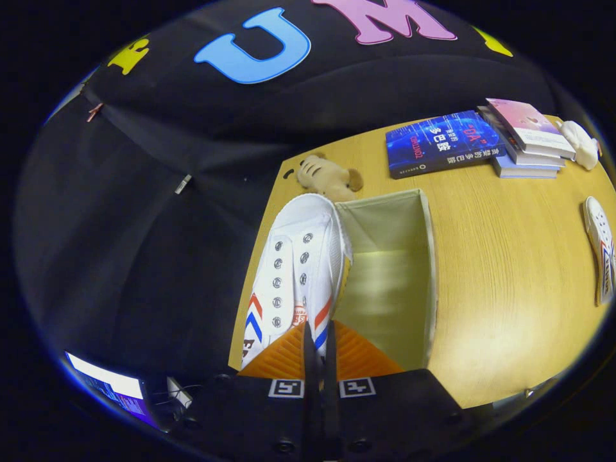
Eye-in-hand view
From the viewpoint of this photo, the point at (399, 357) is 24 cm away.
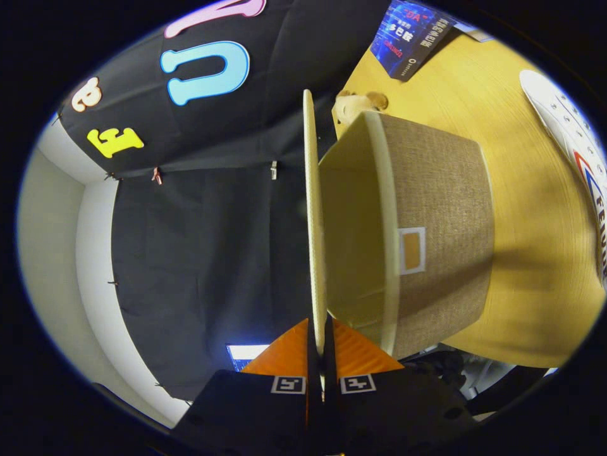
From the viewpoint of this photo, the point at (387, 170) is 14 cm away.
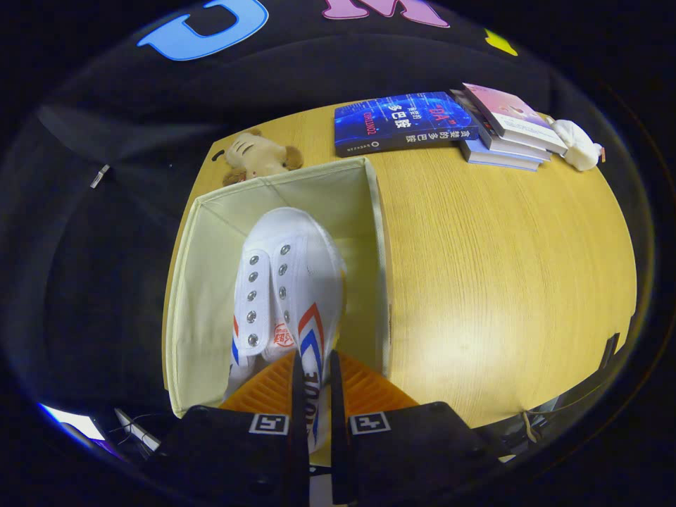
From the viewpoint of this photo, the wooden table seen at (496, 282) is 26 cm away.
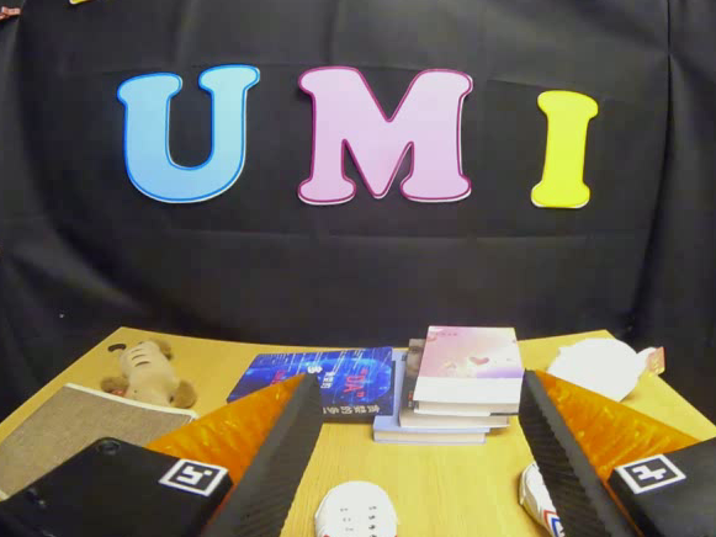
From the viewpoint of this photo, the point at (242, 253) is 85 cm away.
